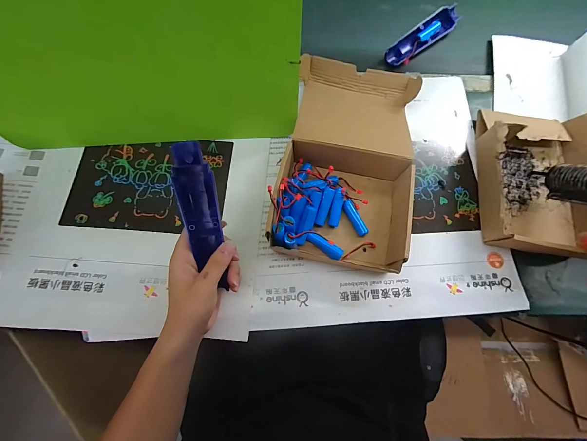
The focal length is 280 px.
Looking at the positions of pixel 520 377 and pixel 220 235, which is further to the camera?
pixel 520 377

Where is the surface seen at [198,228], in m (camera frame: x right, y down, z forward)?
(-0.102, 0.009, 0.302)

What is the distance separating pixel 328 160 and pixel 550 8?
57.2cm

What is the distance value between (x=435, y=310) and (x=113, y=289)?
399mm

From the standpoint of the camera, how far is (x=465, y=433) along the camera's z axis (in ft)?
2.338

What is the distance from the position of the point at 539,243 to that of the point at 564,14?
0.503m

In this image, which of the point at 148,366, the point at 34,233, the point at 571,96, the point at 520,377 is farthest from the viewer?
the point at 520,377

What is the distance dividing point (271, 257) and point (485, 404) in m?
0.699

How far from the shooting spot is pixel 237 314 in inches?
13.54

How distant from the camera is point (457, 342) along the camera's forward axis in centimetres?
73.5

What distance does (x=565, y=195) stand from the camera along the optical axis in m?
0.351

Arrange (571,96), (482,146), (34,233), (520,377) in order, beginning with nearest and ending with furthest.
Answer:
1. (34,233)
2. (482,146)
3. (571,96)
4. (520,377)

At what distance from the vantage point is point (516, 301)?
36.2 cm

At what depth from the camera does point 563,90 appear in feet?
1.497

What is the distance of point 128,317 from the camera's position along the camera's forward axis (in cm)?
34.3

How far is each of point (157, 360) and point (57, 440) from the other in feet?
2.039

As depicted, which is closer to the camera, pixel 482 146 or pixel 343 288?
pixel 343 288

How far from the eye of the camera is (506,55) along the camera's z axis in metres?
0.477

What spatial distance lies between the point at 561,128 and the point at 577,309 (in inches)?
10.29

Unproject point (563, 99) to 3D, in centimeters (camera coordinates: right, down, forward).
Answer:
(43.3, -19.4, 45.2)

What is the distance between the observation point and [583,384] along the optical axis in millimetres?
672

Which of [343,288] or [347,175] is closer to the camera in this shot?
[343,288]

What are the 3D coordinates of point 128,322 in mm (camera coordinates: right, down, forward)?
(-201, 124, 344)
